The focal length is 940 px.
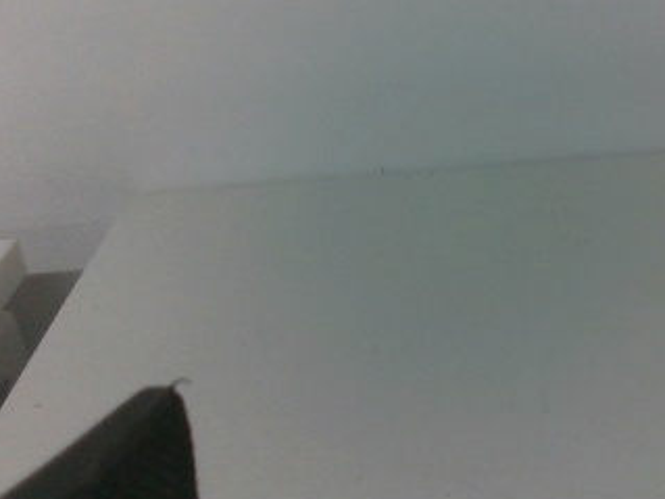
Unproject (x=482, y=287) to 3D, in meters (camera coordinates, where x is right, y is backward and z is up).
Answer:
(0.078, -0.491, -0.020)

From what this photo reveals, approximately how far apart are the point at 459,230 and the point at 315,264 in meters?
0.087

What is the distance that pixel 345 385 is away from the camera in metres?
0.435

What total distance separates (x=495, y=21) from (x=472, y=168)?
0.327 ft

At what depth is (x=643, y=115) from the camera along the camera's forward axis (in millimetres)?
604

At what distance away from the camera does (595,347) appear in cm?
43.0

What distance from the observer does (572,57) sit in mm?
590

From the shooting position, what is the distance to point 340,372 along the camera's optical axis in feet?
1.457

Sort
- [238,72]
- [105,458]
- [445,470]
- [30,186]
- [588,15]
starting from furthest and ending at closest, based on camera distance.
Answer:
[30,186] → [238,72] → [588,15] → [445,470] → [105,458]

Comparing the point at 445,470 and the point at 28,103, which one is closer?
the point at 445,470

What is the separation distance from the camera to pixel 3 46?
0.625m

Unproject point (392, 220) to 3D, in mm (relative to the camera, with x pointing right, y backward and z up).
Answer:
(37, -575, 18)

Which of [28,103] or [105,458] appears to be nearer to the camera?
[105,458]

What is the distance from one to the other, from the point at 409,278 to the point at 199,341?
114 mm

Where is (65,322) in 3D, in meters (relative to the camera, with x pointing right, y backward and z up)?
(-0.139, -0.526, -0.038)

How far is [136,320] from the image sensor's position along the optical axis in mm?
516

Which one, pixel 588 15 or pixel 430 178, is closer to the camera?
pixel 588 15

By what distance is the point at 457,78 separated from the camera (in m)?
0.604

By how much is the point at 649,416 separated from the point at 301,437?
5.76 inches

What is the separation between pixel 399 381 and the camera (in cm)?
43.1

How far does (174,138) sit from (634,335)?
1.125ft

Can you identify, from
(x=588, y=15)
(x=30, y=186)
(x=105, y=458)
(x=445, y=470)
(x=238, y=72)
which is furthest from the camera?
(x=30, y=186)

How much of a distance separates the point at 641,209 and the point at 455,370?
0.606ft
